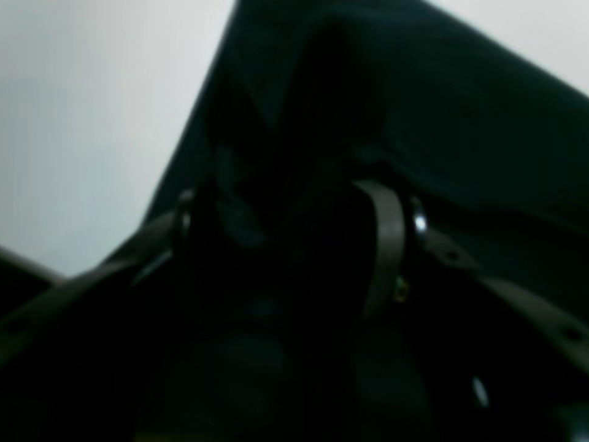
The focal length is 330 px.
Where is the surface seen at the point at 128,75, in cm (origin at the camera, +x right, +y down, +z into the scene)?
(-6.4, -5.7, 12.9)

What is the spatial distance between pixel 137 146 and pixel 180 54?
0.134 feet

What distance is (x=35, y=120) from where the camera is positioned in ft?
0.396

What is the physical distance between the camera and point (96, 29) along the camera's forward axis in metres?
0.128

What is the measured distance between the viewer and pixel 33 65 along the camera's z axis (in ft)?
0.403

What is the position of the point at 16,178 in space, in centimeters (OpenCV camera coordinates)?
(-10.0, -1.5, 11.8)

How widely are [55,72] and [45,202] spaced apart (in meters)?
0.049

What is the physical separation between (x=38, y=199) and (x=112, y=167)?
0.091 ft

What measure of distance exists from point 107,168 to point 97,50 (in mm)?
47

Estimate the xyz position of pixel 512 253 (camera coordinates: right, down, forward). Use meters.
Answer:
(0.097, 0.015, 0.149)

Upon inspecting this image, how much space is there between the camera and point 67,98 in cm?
12.4

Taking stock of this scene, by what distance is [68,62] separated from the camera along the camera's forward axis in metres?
0.125

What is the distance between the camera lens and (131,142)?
0.414ft

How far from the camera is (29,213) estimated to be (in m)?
0.118

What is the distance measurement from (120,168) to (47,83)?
0.042 m

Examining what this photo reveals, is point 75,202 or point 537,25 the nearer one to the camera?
point 75,202

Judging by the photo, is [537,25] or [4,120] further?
[537,25]

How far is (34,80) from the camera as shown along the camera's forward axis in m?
0.122

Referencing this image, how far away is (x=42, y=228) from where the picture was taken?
119mm
